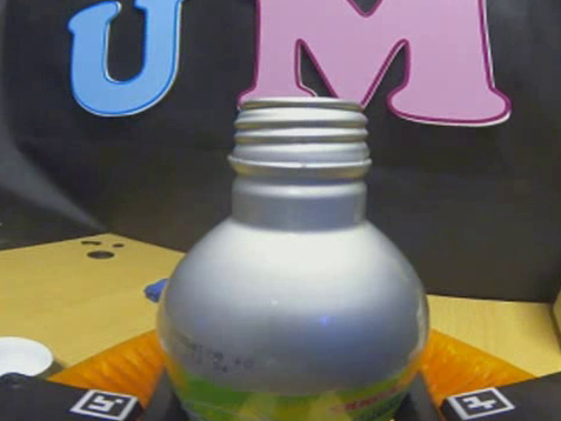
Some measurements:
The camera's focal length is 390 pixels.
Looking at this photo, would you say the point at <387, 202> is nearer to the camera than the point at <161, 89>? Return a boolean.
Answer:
true
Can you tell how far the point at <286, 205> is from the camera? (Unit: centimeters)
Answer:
8.2 cm
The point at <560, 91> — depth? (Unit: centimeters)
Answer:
37.6 cm
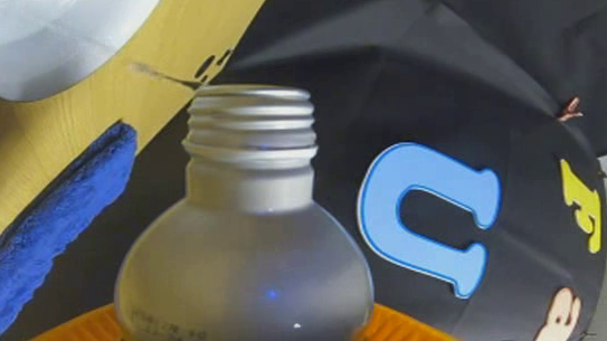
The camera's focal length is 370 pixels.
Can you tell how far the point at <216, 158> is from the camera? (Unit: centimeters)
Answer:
8.1 cm
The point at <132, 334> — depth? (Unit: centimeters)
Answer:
7.9 cm
